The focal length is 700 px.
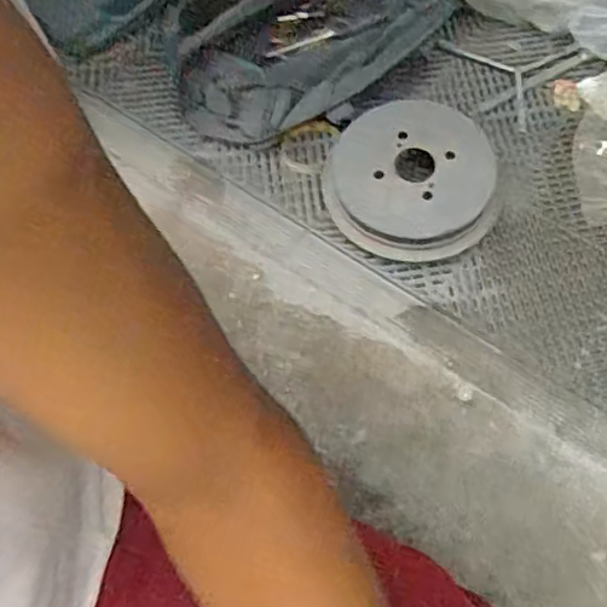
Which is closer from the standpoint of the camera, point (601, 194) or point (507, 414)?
point (507, 414)

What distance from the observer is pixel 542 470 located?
0.81m

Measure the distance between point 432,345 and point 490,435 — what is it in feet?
0.43

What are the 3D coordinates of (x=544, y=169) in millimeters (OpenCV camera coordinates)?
(347, -192, 957)

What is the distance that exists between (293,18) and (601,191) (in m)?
0.54

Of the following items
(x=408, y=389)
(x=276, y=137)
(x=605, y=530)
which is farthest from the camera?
(x=276, y=137)

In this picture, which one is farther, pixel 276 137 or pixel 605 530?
pixel 276 137

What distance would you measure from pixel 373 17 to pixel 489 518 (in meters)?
0.73

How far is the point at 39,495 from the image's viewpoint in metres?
0.35

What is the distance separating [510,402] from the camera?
0.84m

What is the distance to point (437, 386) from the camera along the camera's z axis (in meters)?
0.87

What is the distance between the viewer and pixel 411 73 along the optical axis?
1.02m

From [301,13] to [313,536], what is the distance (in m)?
0.91

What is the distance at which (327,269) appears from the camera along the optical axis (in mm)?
938

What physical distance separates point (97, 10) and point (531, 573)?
956 mm

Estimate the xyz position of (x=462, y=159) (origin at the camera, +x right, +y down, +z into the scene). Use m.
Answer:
(0.215, -0.195, 0.915)

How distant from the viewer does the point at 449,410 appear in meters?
0.86

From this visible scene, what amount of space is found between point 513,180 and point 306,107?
1.023ft

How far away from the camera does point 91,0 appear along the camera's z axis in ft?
3.45

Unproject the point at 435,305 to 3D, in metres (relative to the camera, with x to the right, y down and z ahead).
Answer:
(0.174, 0.002, 0.899)

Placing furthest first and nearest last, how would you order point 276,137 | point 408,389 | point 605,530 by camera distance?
point 276,137 → point 408,389 → point 605,530

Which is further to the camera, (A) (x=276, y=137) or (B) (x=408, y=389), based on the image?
(A) (x=276, y=137)

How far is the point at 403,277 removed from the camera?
914mm
